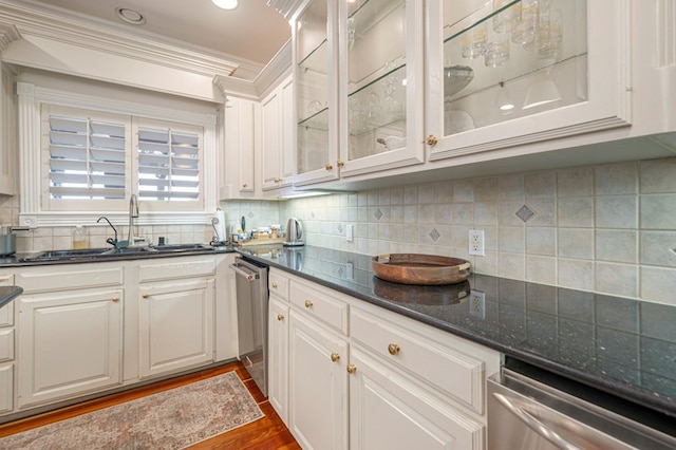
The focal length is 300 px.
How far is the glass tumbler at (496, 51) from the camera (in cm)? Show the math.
Edge pixels: (496, 35), (496, 67)
Real size ≈ 10.8 cm
Size in the image = 67 - 35 = 32 px
Depth = focal length · real size / size in the image = 300 · 10.8 / 32 = 101.2 cm
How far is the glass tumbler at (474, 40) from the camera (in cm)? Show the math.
Edge pixels: (474, 27), (474, 58)
Real size ≈ 10.9 cm
Size in the image = 58 - 27 = 31 px
Depth = focal length · real size / size in the image = 300 · 10.9 / 31 = 105.5 cm
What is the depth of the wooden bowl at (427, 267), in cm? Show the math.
Edge pixels: (372, 268), (471, 268)
Real size ≈ 36.9 cm
Size in the image = 471 - 372 = 99 px
Depth = focal length · real size / size in the image = 300 · 36.9 / 99 = 111.8 cm
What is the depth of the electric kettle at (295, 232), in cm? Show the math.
Edge pixels: (294, 217), (294, 246)
Real size ≈ 24.2 cm
Size in the image = 246 - 217 = 29 px
Depth = focal length · real size / size in the image = 300 · 24.2 / 29 = 250.3 cm
